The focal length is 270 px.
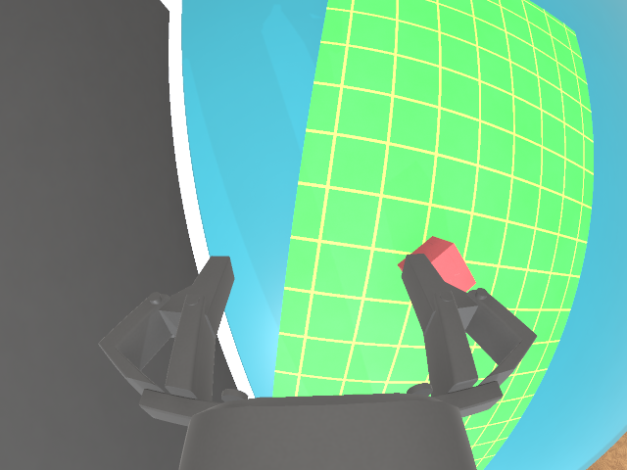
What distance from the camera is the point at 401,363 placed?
194mm

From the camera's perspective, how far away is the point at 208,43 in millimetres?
166

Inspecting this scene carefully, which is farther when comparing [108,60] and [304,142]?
[108,60]

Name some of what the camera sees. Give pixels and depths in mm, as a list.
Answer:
- cube (446, 262): 149 mm

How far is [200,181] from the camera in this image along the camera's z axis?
0.181m

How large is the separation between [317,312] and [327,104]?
150mm

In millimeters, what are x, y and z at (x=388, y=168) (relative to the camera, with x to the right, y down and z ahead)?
(52, -46, 176)

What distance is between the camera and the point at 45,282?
0.264 m

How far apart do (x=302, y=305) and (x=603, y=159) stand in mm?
369

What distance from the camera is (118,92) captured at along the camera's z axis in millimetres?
479

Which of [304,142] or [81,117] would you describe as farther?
[81,117]

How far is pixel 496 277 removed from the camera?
0.184 metres

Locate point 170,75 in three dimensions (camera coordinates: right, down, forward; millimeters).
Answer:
(-513, -573, 746)

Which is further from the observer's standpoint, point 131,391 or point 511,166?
point 131,391

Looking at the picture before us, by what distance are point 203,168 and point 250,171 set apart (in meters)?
0.037

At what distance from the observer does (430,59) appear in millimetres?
163

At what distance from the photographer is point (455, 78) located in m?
0.165
